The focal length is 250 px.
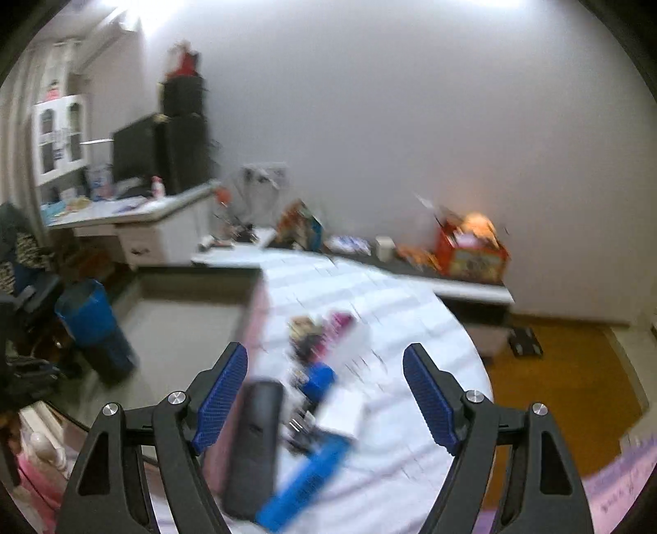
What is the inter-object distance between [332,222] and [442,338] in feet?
3.22

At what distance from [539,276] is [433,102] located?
111.1cm

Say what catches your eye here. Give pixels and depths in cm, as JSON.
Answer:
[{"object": "bed", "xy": [369, 304], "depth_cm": 37.2}]

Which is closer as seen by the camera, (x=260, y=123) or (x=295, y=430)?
(x=295, y=430)

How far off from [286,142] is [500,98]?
1.03 meters

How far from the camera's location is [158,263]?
0.91 m

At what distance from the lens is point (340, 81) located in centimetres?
83.6

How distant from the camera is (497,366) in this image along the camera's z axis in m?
1.00

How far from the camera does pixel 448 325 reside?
32.8cm

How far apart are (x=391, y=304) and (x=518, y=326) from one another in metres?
1.43

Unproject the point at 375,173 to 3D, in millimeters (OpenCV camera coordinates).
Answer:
(229, -470, 1042)

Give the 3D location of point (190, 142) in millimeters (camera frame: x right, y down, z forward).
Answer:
(-613, -632, 926)

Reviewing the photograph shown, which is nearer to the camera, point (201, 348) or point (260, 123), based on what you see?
point (201, 348)

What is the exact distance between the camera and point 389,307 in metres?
0.37

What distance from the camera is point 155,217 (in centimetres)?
79.7

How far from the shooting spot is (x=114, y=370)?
205 mm

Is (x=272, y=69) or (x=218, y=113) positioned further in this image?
(x=218, y=113)

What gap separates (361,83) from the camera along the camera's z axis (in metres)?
0.83
